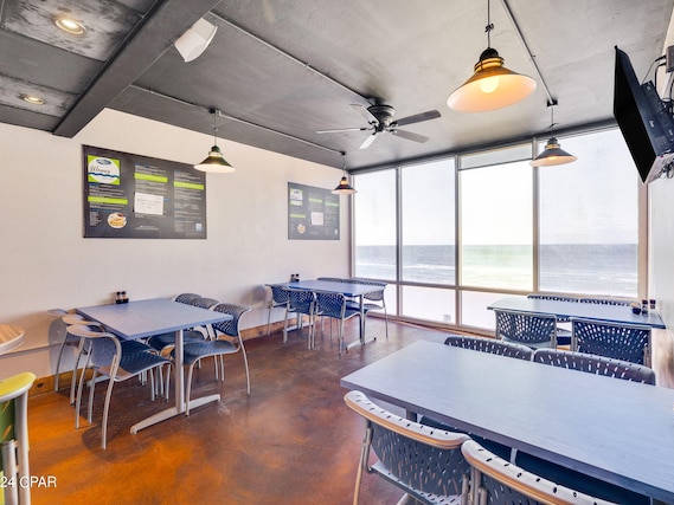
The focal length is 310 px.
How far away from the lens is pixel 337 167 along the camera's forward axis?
6.36 m

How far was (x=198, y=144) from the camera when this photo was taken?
4.33m

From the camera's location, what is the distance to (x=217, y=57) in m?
2.64

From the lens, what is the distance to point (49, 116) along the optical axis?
2912 mm

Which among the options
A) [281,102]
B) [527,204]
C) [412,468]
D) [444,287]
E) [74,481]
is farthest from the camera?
[444,287]

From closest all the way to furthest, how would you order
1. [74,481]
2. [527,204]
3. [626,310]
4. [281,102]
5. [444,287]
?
[74,481]
[626,310]
[281,102]
[527,204]
[444,287]

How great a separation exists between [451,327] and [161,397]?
4152 mm

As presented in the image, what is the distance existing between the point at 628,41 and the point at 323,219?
4624 millimetres

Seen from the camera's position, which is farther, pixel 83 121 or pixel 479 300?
pixel 479 300

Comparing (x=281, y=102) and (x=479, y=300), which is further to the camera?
(x=479, y=300)

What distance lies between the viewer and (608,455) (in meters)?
0.88

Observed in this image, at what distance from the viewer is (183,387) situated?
269cm

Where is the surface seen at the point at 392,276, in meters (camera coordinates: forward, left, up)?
(6.09, -1.10, -0.46)

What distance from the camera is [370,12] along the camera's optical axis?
2.14m

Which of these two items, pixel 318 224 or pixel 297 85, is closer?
pixel 297 85

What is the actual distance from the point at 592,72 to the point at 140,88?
13.9 ft

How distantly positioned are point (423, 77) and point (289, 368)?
134 inches

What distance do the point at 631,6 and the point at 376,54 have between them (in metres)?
1.74

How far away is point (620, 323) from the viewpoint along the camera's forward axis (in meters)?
2.25

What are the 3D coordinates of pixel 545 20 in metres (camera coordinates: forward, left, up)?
(2.15, -1.48, 1.64)

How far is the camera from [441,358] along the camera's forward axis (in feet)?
5.62

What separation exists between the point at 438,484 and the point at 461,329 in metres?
4.34

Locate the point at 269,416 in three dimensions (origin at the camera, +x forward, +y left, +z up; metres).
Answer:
(2.64, 0.56, -1.37)
